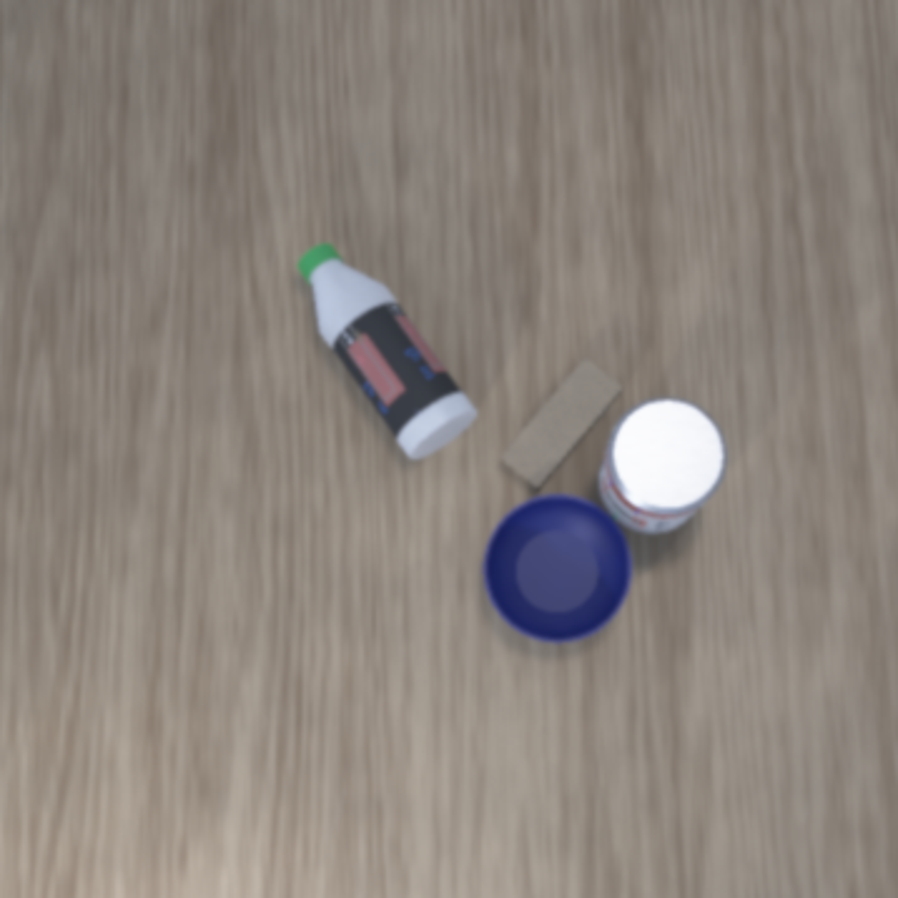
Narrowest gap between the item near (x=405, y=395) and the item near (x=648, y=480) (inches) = 3.7 inches
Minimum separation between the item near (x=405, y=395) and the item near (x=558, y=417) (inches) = 1.3 inches
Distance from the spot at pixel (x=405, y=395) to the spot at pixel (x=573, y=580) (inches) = 6.9 inches
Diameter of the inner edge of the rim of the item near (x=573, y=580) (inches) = 3.8 inches
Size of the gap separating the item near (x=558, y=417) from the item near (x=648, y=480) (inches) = 0.8 inches
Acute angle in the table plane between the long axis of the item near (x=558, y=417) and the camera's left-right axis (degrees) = 49 degrees
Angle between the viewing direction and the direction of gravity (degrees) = 12 degrees
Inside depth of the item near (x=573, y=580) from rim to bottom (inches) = 1.2 inches
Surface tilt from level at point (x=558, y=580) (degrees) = 0 degrees
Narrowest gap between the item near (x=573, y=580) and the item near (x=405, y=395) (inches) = 2.8 inches
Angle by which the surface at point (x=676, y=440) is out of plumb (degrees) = 90 degrees
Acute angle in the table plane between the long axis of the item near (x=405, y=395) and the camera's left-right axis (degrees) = 55 degrees
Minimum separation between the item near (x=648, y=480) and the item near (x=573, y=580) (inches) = 0.2 inches
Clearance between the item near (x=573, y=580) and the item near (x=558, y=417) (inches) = 0.4 inches
